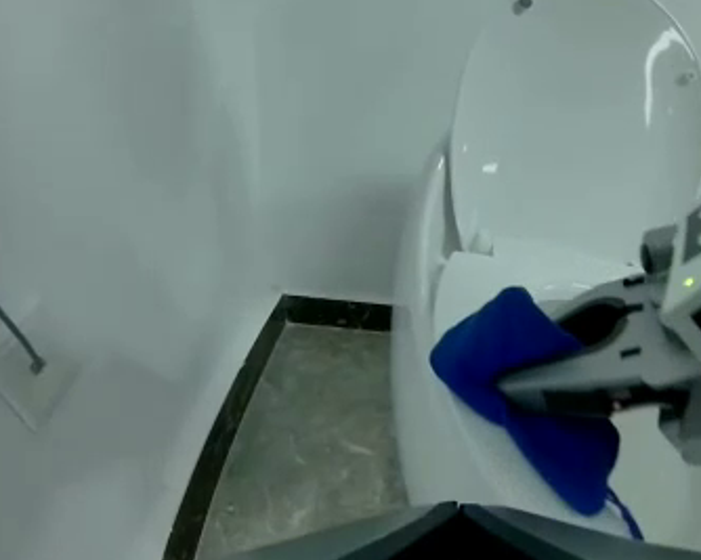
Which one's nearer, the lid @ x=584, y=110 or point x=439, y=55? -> In the comparison between the lid @ x=584, y=110 and point x=439, y=55, the closer to the camera is the lid @ x=584, y=110.
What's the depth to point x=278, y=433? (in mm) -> The estimated depth of point x=278, y=433 from the camera is 632 mm.
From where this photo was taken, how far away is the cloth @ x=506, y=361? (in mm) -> The cloth @ x=506, y=361 appears at a camera distance of 168 mm.
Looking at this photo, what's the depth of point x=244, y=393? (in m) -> The estimated depth of point x=244, y=393 from the camera is 0.688 m.
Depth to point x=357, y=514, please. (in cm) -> Seen from the camera, point x=357, y=514 lies at a depth of 47.3 cm.
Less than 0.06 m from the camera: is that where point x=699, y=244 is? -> no
